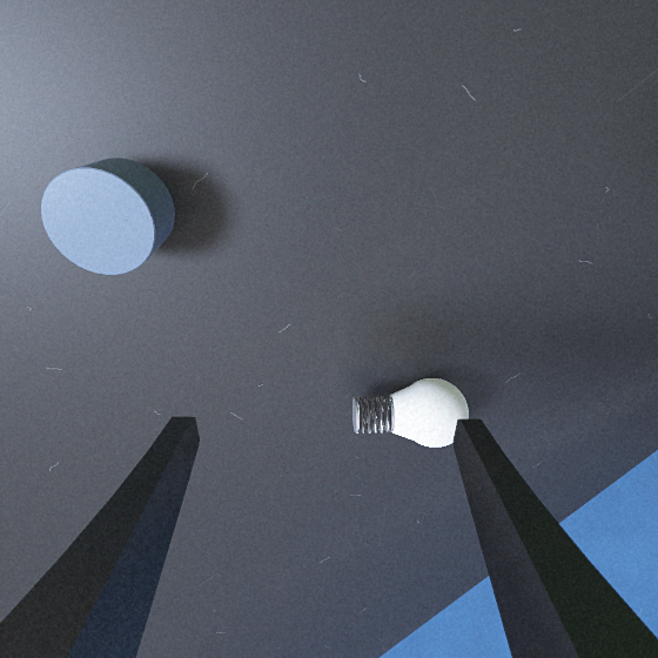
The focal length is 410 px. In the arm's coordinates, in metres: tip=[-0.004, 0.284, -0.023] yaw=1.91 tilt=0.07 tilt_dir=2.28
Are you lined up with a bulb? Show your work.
Bulb: at (414, 413)
Where the gripper would land: (315, 311)
Error right in the image ≈ 0.041 m
Error up in the image ≈ -0.038 m
Image right, in the arm's axes = (cos(yaw), sin(yaw)) = (cos(1.91), sin(1.91)) = (-0.333, 0.943)
Image up, in the arm's axes = (-sin(yaw), cos(yaw)) = (-0.943, -0.333)
Move = error right · image right + error up · image up = 0.041 · (-0.333, 0.943) + (-0.038) · (-0.943, -0.333) = (0.022, 0.051) m
Target = tip + move = (-0.004, 0.284) + (0.022, 0.051) = (0.018, 0.335) m
Distance to move = √(0.022² + 0.051²) = 0.056 m
Lined up (within 0.02 m)? 0.056 ≥ 0.02, so no
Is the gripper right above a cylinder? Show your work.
Cylinder: at (108, 215)
Where the gripper would land: (315, 311)
Error right in the image ≈ -0.066 m
Error up in the image ≈ 0.048 m
Image right, in the arm's axes = (cos(yaw), sin(yaw)) = (cos(1.91), sin(1.91)) = (-0.333, 0.943)
Image up, in the arm's axes = (-sin(yaw), cos(yaw)) = (-0.943, -0.333)
Move = error right · image right + error up · image up = -0.066 · (-0.333, 0.943) + 0.048 · (-0.943, -0.333) = (-0.023, -0.078) m
Target = tip + move = (-0.004, 0.284) + (-0.023, -0.078) = (-0.027, 0.206) m
Distance to move = √((-0.023)² + (-0.078)²) = 0.081 m
Lined up (within 0.02 m)? 0.081 ≥ 0.02, so no
